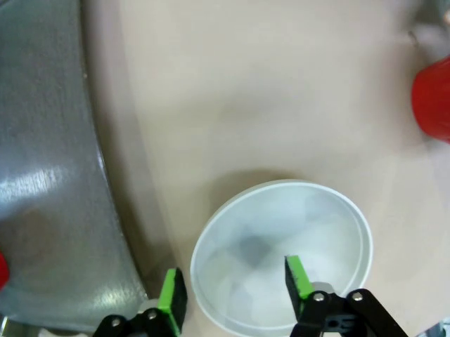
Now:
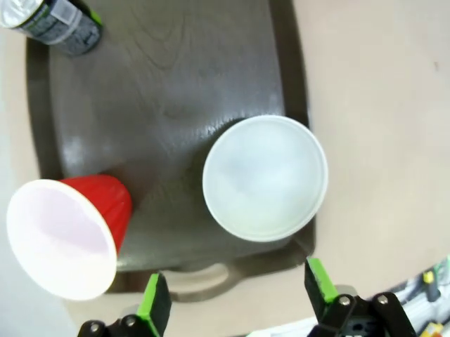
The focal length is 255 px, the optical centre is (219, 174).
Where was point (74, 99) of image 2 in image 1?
out of view
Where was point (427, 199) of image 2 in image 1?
[430, 248]
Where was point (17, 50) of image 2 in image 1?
out of view
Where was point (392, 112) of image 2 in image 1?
[355, 120]
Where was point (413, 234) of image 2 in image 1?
[404, 297]
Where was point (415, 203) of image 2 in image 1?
[409, 258]
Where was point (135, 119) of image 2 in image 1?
out of view
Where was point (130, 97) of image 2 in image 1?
out of view
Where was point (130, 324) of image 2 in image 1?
on the gripper
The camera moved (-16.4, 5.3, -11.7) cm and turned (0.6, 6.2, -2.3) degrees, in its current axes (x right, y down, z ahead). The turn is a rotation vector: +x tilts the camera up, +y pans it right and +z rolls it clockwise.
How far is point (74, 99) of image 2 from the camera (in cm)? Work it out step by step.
Same point in image 1: out of view, so can't triangulate
Estimated depth: about 22.0 cm
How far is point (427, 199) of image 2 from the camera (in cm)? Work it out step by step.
Same point in image 1: (430, 248)
Lens distortion: too large to triangulate
Estimated depth: about 36.4 cm
